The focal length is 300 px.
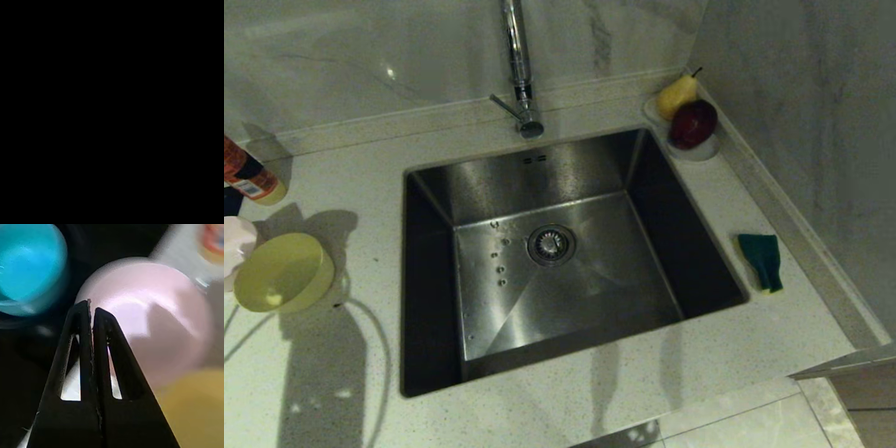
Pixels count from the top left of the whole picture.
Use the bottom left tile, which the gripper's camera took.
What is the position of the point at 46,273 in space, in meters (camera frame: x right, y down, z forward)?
(-0.076, -0.073, 0.333)

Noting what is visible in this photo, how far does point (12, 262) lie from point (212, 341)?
0.785ft

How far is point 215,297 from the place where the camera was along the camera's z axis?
0.33 metres

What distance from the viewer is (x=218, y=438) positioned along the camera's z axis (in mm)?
284

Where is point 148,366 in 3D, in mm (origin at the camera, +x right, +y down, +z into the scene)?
(35, 30, 308)

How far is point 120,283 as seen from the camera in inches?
12.57

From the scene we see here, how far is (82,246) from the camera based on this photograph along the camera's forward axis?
0.35 metres

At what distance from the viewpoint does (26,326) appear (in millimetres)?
325

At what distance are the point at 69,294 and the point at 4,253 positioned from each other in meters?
0.10

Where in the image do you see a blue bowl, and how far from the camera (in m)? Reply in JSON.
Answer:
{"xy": [14, 261], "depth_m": 0.340}

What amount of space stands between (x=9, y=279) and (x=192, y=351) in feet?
0.71

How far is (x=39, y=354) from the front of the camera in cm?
31.6

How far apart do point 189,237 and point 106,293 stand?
4.56 inches

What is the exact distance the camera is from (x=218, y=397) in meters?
0.29

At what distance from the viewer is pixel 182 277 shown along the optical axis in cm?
30.2
